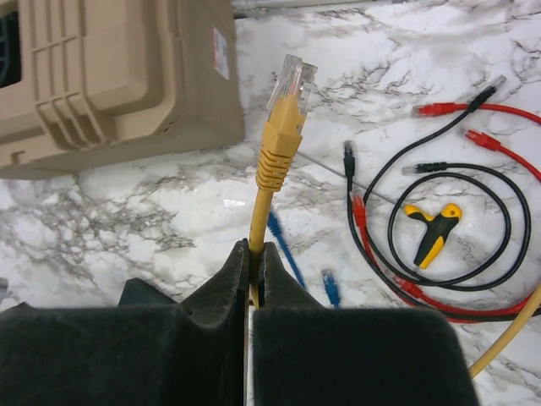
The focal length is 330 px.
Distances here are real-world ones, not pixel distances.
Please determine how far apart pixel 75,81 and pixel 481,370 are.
46.7 centimeters
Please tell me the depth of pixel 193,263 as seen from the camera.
48.0 centimeters
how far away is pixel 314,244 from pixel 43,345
39.7 centimeters
